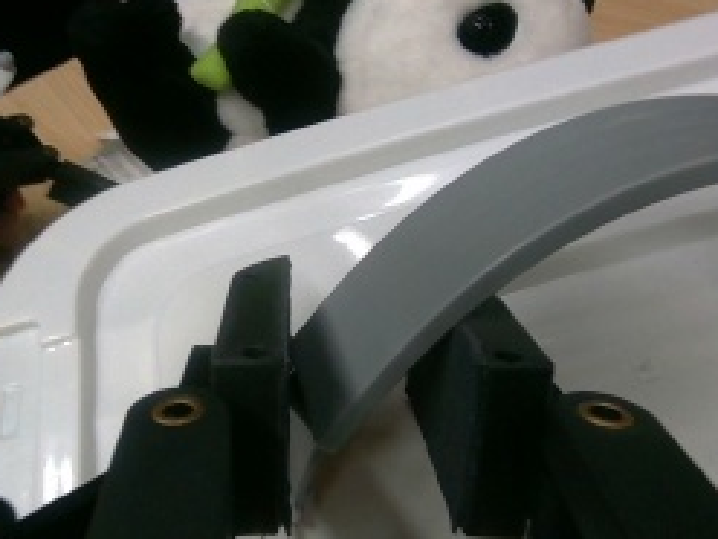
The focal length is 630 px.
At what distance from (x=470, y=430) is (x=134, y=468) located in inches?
1.55

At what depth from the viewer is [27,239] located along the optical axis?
0.31 m

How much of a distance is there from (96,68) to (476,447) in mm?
228

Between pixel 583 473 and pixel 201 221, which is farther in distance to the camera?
pixel 201 221

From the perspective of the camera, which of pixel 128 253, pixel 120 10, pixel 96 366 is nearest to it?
pixel 96 366

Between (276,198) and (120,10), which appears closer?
(276,198)

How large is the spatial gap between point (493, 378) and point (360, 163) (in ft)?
0.37

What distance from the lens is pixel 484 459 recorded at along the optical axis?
0.08 metres

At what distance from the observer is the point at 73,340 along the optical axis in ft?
0.47

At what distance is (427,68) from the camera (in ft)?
0.81

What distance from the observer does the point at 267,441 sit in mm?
77

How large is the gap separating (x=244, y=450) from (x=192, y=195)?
0.11 meters

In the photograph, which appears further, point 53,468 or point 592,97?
point 592,97

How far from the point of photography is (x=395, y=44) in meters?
0.25

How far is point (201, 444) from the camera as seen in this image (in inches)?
2.52

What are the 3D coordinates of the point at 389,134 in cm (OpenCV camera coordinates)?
(0.8, -3.7, 17.8)

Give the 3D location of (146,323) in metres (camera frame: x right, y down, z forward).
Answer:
(-0.053, 0.013, 0.151)

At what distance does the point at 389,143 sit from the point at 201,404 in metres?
0.12

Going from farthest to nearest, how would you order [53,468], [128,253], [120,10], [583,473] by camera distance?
[120,10]
[128,253]
[53,468]
[583,473]

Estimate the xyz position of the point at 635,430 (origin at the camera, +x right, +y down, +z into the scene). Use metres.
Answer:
(0.030, 0.018, 0.071)

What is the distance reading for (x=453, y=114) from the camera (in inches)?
7.10

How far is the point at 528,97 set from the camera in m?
0.18

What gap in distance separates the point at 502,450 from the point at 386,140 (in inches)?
4.56
